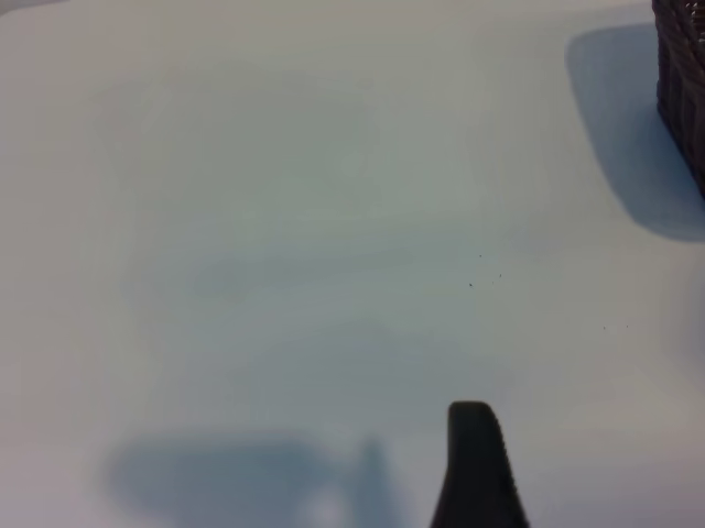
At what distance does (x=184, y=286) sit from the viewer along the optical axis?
11.74 inches

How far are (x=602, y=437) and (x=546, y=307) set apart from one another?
6.3cm

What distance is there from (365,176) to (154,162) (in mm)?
129

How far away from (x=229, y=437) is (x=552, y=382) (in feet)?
0.48

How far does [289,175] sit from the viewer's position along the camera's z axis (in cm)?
33.5

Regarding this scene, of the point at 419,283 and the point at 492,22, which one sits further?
the point at 492,22

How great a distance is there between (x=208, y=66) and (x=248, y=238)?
14.7cm

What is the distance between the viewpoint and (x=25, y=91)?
386mm

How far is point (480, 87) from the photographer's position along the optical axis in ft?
1.19

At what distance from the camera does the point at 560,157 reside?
1.079ft

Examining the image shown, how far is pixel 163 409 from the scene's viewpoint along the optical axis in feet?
0.87

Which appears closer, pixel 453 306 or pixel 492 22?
pixel 453 306

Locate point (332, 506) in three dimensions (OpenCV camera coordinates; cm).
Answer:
(-1.1, 10.7, 23.8)

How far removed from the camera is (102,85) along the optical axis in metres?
0.38

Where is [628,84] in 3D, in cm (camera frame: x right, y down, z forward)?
(16.7, -10.3, 35.5)

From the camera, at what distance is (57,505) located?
0.825 feet

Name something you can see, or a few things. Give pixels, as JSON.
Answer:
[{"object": "basket", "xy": [683, 89]}]

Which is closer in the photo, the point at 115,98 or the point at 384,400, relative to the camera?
the point at 384,400
